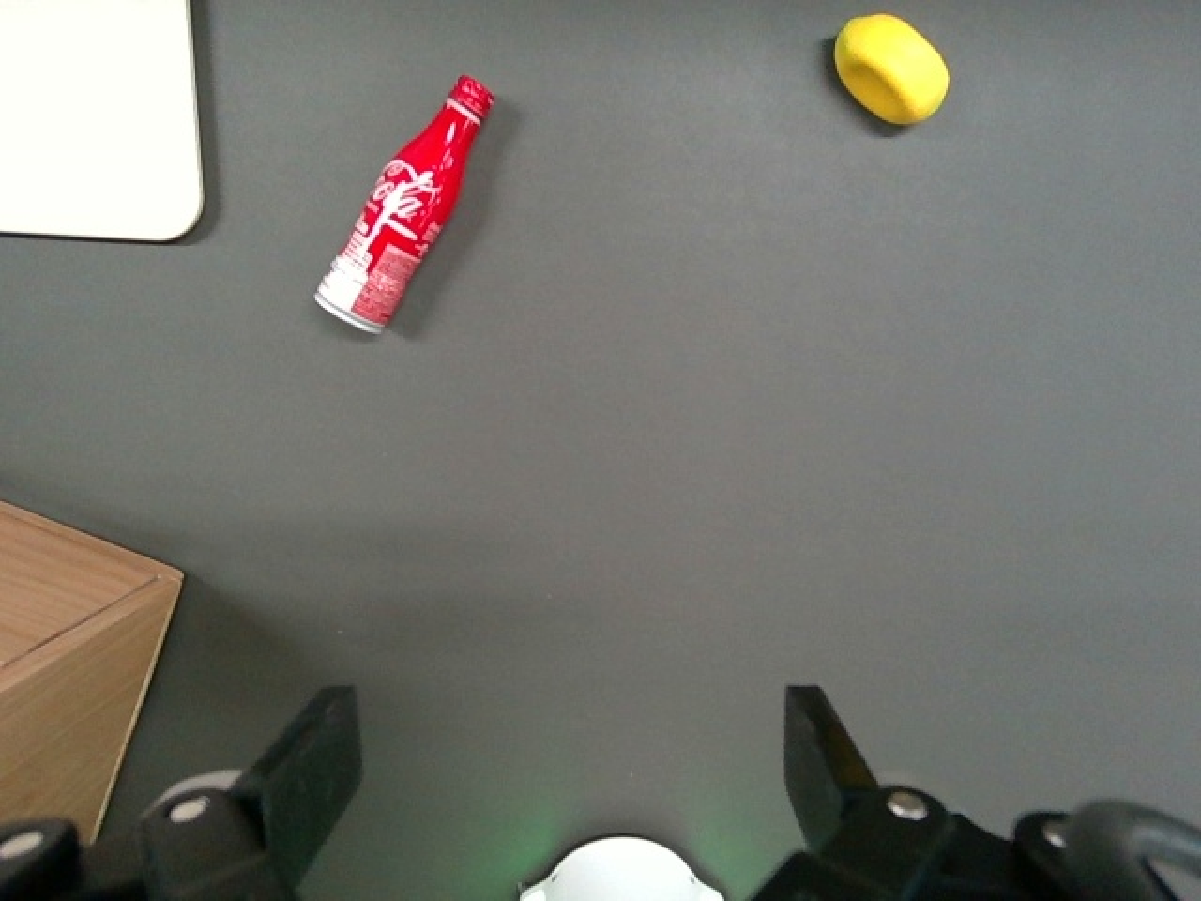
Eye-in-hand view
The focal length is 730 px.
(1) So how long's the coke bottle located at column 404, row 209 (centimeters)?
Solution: about 18.7 cm
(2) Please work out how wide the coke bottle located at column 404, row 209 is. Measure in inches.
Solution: about 2.1 in
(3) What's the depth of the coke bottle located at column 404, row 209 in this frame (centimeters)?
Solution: about 48.9 cm
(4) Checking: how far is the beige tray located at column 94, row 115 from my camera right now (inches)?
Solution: about 20.3 in
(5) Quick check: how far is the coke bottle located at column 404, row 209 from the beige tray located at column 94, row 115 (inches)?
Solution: about 9.7 in
